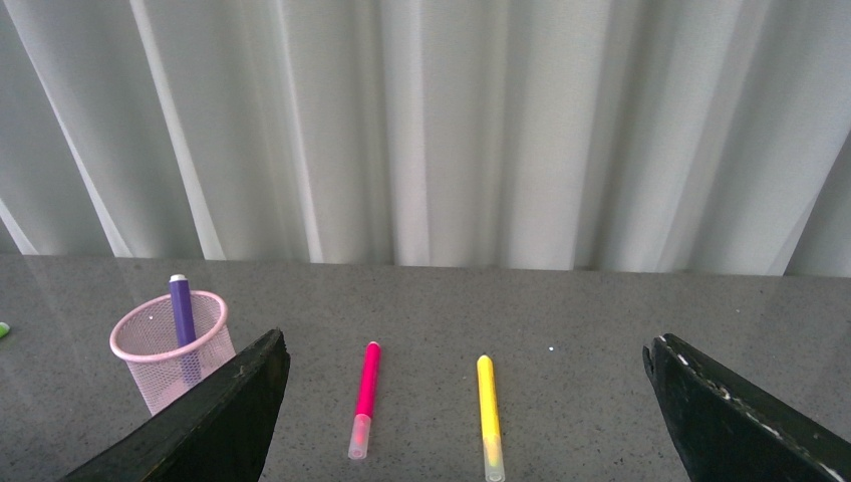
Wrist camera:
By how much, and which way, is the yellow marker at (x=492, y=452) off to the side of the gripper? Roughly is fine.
For the yellow marker at (x=492, y=452): 5 centimetres to the right.
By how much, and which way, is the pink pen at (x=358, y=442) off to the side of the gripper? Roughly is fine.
For the pink pen at (x=358, y=442): 6 centimetres to the left.
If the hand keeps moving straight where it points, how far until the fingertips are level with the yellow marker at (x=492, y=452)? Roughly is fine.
16 centimetres from the fingertips.
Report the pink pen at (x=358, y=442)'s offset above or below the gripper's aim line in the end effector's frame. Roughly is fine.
The TCP, moving up or down in the gripper frame to center on the pink pen at (x=358, y=442), needs to go 27 centimetres down.
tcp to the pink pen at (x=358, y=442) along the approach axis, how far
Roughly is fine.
Still 18 centimetres.
